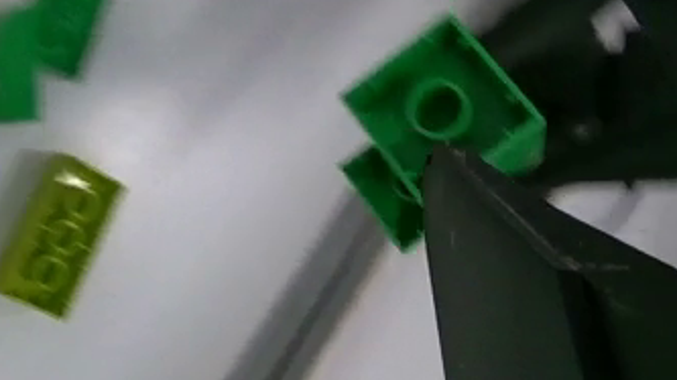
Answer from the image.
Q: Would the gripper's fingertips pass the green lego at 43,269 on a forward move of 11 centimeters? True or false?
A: true
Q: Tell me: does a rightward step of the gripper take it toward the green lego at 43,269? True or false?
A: false
